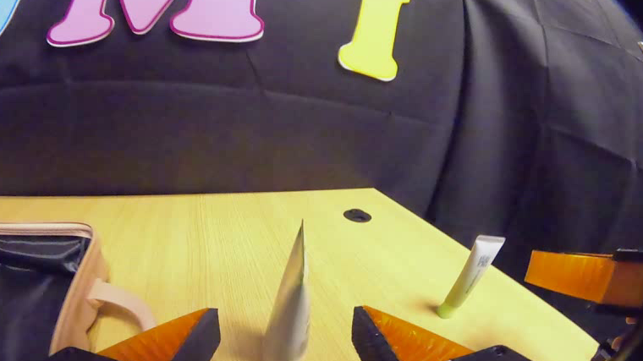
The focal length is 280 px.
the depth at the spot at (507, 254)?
27.8 in.
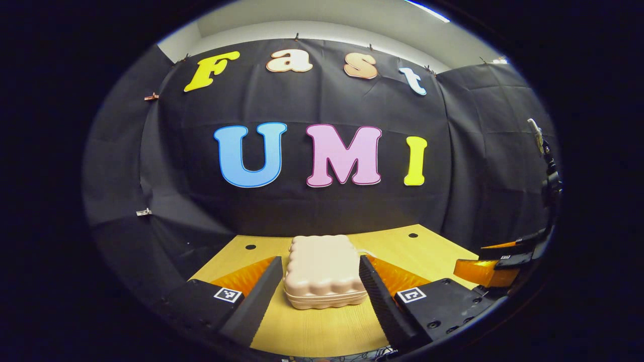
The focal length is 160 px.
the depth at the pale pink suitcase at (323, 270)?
15.4 in.
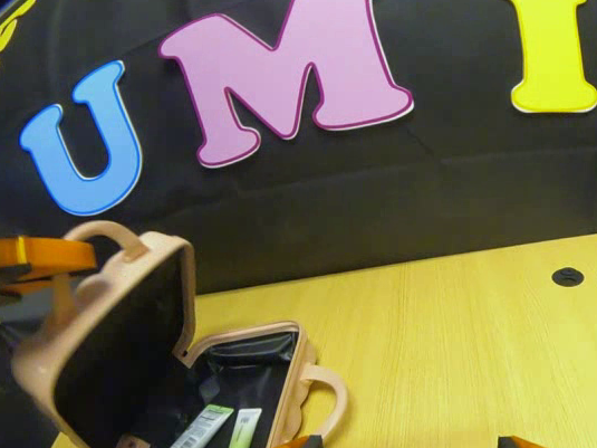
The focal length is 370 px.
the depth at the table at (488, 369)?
14.7 in.
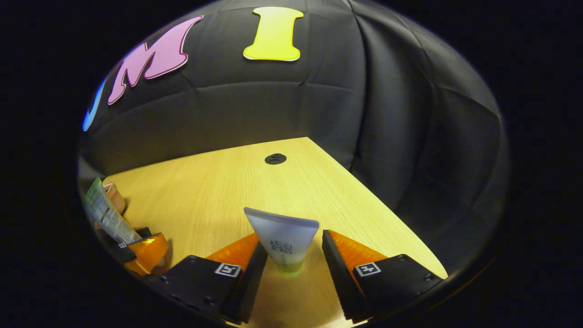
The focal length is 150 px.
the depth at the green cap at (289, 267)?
3.9 in.
